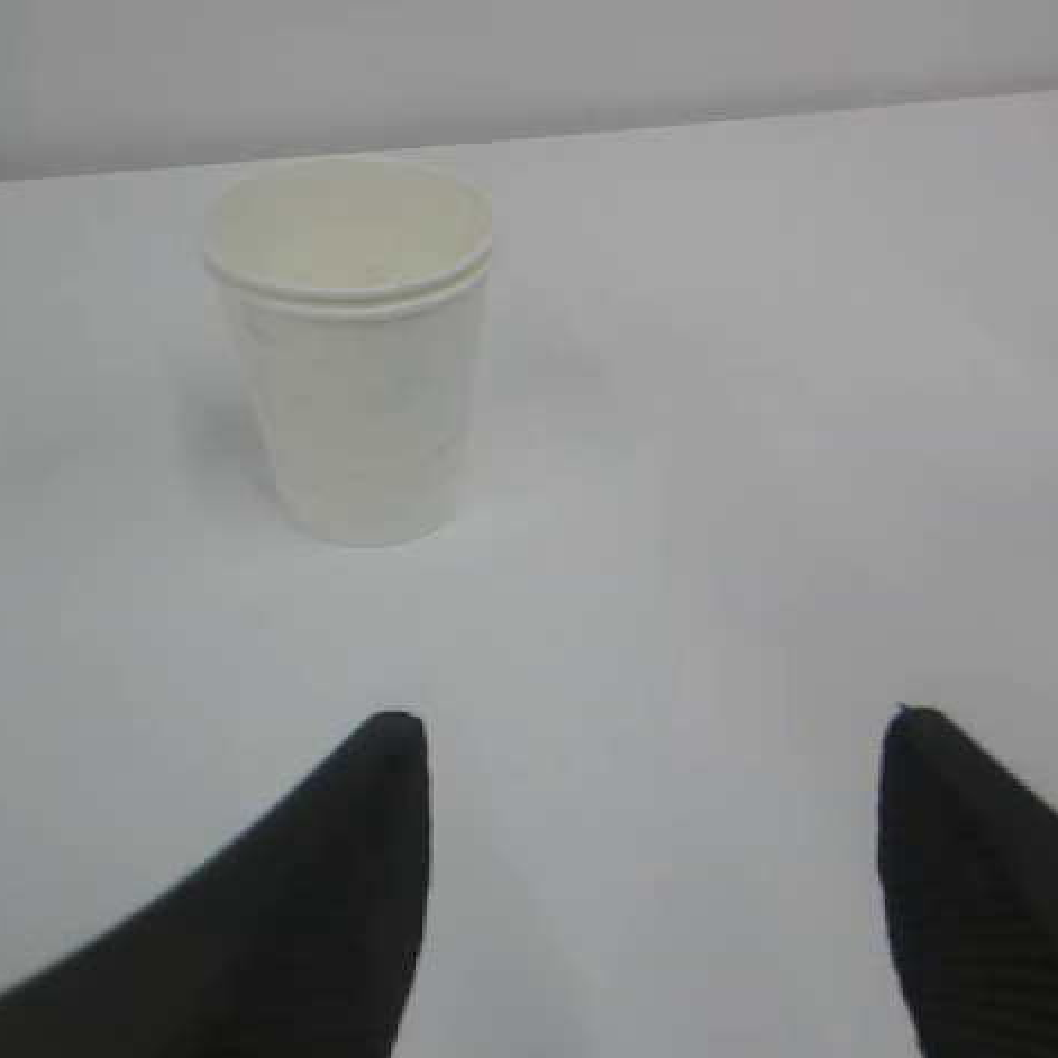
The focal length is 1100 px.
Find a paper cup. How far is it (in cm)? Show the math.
Pixel: (349, 263)
Opposite edges: (347, 158), (347, 544)
Span in the image = 544 - 158 = 386 px
True span ≈ 10.4 cm
Depth = focal length · true span / span in the image = 1100 · 10.4 / 386 = 29.6 cm
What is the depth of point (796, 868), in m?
0.246
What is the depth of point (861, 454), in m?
0.367
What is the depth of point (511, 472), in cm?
34.3
